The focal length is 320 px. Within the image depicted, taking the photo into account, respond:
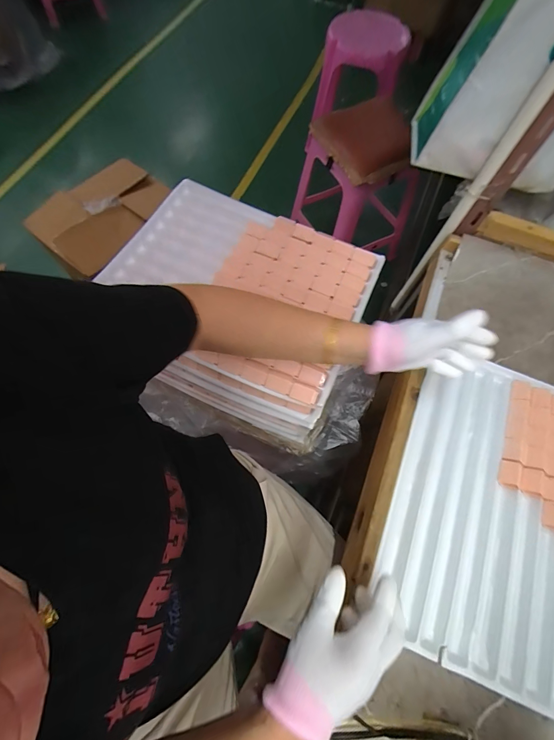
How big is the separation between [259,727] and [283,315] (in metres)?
0.361

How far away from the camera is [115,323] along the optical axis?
13.63 inches

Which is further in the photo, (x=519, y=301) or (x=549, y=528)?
(x=519, y=301)

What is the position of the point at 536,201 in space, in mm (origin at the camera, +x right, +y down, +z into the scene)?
(483, -313, 597)

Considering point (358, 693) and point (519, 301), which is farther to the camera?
point (519, 301)

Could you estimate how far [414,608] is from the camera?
1.267 feet

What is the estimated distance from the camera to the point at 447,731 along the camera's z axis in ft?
1.071

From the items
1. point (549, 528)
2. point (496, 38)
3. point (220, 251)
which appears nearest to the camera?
point (496, 38)

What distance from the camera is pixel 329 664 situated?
266mm

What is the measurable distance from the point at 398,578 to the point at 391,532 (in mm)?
50

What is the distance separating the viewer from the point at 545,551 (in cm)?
41.1

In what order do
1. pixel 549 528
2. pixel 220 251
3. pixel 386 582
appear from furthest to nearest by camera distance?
pixel 220 251
pixel 549 528
pixel 386 582

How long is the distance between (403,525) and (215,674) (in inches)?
13.46

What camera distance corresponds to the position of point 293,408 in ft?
1.605

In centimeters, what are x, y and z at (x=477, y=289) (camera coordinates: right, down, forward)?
(35.3, -14.1, 56.5)

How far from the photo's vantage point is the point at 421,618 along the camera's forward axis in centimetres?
38.1

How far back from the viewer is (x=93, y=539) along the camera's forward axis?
39.5cm

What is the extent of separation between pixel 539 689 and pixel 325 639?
0.955ft

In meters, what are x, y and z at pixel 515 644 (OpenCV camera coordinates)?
(0.279, 0.320, 0.376)

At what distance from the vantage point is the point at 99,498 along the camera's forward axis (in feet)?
1.314

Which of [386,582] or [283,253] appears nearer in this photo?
[386,582]

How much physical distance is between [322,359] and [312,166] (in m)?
1.048

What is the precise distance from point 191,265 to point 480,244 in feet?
1.688
